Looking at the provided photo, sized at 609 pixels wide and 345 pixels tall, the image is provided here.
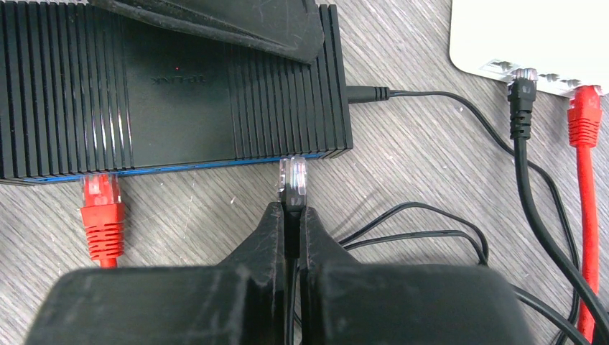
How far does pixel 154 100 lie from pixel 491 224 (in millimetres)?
183

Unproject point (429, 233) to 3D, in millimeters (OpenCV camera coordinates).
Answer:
(69, 30, 165)

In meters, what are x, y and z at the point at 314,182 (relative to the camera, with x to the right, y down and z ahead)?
(0.007, 0.003, 0.157)

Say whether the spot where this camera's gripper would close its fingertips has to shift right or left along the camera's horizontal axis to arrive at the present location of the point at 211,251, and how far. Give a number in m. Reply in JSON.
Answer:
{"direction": "left", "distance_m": 0.039}

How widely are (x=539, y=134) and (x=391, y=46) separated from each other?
0.350 ft

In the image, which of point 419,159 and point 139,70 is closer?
point 139,70

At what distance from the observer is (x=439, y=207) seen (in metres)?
0.17

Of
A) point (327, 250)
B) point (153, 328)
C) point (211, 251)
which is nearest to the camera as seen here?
point (153, 328)

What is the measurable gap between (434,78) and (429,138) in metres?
0.04

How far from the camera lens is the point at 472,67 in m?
0.17

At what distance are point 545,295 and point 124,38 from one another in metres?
0.25

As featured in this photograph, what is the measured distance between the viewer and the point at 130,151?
0.12m

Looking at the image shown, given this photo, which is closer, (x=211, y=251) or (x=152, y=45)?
(x=152, y=45)

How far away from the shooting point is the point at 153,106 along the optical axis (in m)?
0.12

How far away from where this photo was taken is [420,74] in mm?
173

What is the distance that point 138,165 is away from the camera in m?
0.12

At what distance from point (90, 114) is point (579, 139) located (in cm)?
23.8

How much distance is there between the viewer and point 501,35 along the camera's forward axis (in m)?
0.15

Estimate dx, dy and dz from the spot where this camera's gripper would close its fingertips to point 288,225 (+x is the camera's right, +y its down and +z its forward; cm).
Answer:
(-0.2, 0.1, -3.1)

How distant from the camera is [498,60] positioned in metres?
0.16

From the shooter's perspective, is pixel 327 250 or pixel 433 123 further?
pixel 433 123

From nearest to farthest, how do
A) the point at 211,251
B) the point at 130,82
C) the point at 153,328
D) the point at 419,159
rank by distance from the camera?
the point at 153,328
the point at 130,82
the point at 211,251
the point at 419,159

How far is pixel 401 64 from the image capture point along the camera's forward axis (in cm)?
17.1

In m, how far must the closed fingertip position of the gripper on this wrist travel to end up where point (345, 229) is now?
0.03

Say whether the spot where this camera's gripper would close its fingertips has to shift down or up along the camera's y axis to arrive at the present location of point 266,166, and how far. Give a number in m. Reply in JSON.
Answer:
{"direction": "up", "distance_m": 0.023}

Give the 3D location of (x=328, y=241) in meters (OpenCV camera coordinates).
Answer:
(0.009, 0.021, 0.098)

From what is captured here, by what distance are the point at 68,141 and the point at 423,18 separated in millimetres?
184
